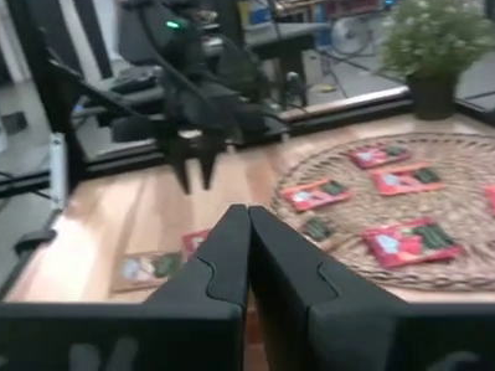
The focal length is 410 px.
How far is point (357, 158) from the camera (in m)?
0.614
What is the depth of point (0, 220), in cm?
269.0
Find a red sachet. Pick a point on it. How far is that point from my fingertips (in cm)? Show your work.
Where the fingertips would meet: pixel (248, 218), depth: about 10.9 cm
Red sachet: pixel (410, 242), depth: about 40.4 cm
Ahead = object depth - fingertip depth = 40.4 - 10.9 = 29.5 cm
Right of the fingertips: about 19.1 cm
Down from the fingertips: about 7.4 cm
Total distance = sqrt(ahead^2 + right^2 + down^2) = sqrt(29.5^2 + 19.1^2 + 7.4^2) = 35.9 cm
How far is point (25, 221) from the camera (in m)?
2.609
